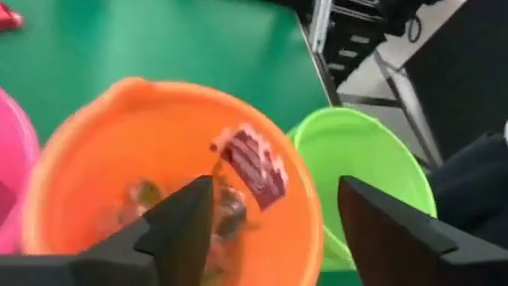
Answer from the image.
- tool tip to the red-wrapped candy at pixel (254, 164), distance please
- 0.145 m.
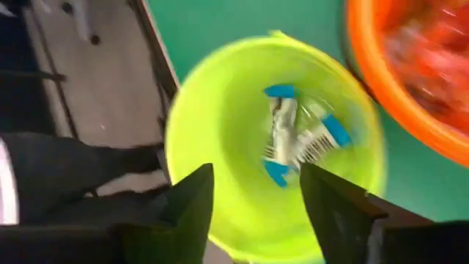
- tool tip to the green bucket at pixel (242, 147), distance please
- 0.126 m.
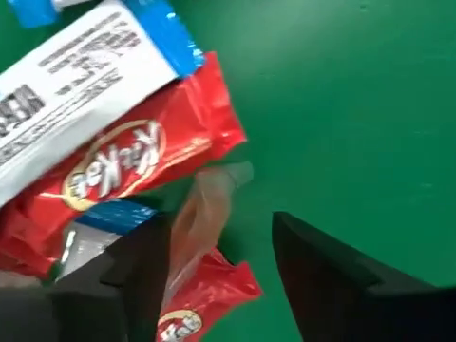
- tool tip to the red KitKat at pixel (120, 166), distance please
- 0.043 m.
